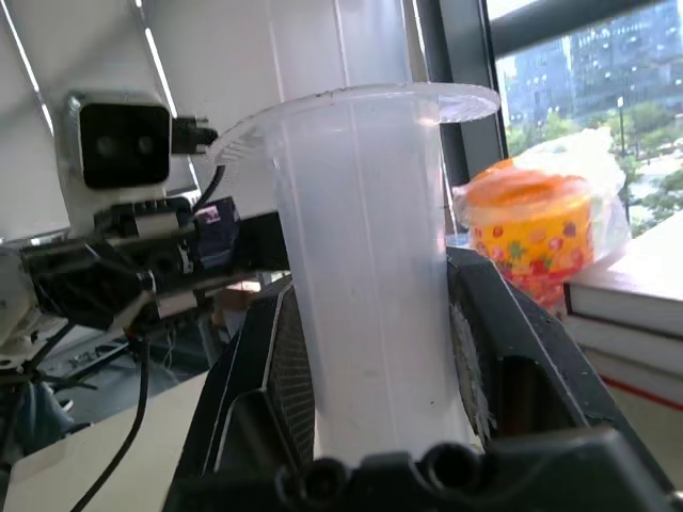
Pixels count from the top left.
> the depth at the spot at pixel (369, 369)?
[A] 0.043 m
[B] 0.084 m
B
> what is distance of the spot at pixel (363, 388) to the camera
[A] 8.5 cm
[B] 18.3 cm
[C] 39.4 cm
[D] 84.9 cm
A
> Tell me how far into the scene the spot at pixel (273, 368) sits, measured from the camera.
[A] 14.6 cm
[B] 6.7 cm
B
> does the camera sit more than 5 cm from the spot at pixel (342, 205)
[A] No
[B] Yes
B
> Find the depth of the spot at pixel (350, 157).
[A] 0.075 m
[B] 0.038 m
A
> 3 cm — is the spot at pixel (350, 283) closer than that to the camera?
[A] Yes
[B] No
B
